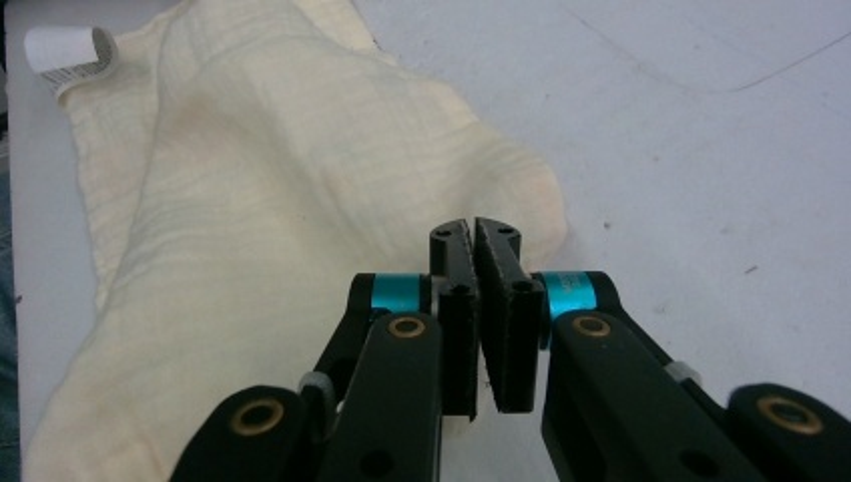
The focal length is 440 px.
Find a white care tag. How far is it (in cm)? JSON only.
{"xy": [73, 53], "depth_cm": 19.1}
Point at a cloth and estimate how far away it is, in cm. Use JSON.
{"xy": [281, 157], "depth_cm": 15.8}
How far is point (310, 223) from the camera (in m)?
0.156
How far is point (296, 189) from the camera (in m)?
0.158
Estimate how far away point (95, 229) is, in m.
0.174
